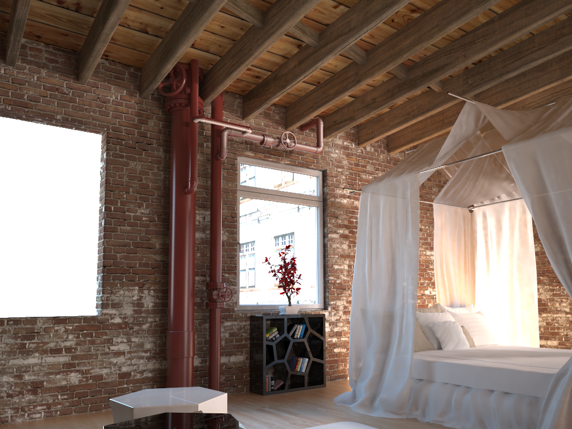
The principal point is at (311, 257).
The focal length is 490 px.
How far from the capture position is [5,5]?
156 inches

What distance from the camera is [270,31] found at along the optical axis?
4.10 m

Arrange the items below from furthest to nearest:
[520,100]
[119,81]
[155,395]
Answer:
1. [520,100]
2. [119,81]
3. [155,395]

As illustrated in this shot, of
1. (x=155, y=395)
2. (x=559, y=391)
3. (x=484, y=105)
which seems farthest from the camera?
(x=484, y=105)

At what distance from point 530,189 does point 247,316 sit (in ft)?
10.7

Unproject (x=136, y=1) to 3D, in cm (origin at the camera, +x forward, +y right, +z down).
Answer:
(399, -142, -207)

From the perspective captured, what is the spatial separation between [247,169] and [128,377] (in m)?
2.62

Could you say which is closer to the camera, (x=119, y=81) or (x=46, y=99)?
(x=46, y=99)

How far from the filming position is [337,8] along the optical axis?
13.7ft

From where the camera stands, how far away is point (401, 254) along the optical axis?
4.43 m

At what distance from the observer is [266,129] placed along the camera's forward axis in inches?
231

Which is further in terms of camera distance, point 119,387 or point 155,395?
point 119,387

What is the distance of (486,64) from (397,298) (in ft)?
8.75

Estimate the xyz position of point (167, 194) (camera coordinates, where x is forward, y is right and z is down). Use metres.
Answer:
(5.09, -1.48, -0.65)

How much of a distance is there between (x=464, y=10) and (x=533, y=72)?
1.81 m

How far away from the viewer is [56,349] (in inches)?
172

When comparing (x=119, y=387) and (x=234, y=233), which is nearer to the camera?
(x=119, y=387)

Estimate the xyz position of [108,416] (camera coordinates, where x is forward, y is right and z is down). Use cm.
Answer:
(433, -177, 141)

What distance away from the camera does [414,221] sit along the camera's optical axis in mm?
4297

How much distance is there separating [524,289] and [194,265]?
3549 millimetres

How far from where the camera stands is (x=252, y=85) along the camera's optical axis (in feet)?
17.9

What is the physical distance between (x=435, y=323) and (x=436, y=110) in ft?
8.12

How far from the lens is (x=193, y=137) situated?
4.81m
